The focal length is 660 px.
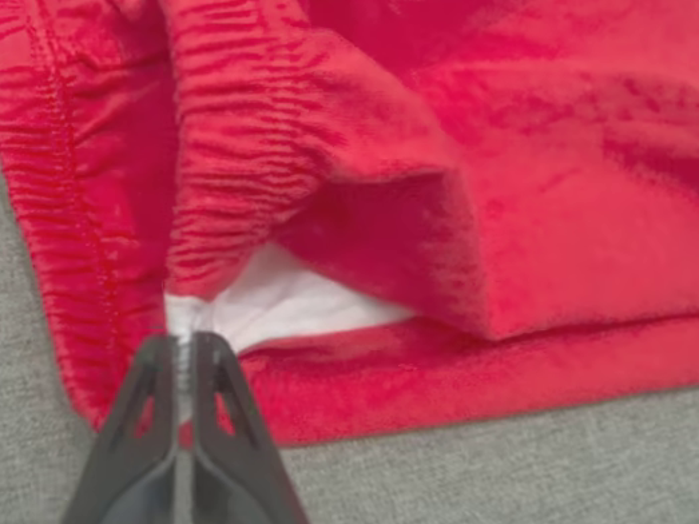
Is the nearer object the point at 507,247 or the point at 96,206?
the point at 96,206

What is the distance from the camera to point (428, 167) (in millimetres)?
118

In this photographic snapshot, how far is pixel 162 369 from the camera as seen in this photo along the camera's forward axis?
3.52 inches

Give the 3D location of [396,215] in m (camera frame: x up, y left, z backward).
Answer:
(0.008, -0.008, -0.127)

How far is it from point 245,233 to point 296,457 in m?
0.05

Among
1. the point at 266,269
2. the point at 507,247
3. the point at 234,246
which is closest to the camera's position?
the point at 234,246

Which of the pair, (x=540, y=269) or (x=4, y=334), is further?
(x=540, y=269)

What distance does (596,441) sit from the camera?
16.5 centimetres

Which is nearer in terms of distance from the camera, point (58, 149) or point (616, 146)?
point (58, 149)

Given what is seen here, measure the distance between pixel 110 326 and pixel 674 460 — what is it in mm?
134

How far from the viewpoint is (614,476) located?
16.3 centimetres

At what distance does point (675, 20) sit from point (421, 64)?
81 millimetres

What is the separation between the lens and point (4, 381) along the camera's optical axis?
115mm

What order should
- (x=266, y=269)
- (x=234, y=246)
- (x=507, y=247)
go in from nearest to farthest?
(x=234, y=246), (x=266, y=269), (x=507, y=247)

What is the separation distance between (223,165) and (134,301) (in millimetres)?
42

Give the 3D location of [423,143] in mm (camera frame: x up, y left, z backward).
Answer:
(20, -12, -119)

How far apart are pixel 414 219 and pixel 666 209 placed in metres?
0.08

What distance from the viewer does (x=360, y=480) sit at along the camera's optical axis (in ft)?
0.45

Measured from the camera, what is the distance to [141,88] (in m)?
0.14

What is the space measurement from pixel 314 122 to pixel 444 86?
0.07 meters

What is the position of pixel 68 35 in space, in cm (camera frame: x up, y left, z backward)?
(5.3, 6.3, -14.4)

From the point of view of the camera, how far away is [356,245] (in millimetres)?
132

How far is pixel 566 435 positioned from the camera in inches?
6.40
